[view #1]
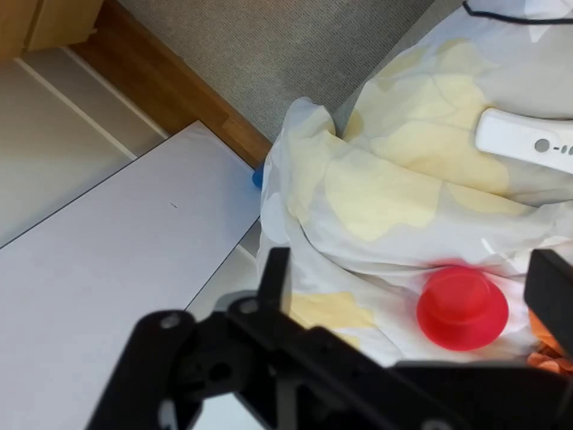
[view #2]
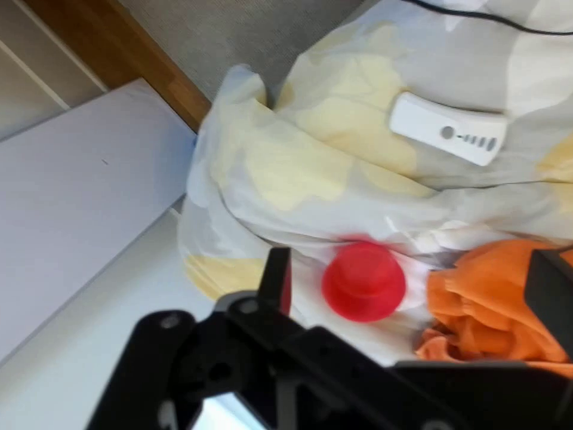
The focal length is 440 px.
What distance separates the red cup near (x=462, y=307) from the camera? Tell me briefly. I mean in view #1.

Depth: 59.2 centimetres.

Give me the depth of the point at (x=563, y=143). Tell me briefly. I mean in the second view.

Somewhere near 47.1 centimetres.

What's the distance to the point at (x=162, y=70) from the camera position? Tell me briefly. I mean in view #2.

141.7 centimetres, roughly.

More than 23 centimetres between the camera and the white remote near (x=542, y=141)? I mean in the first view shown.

yes

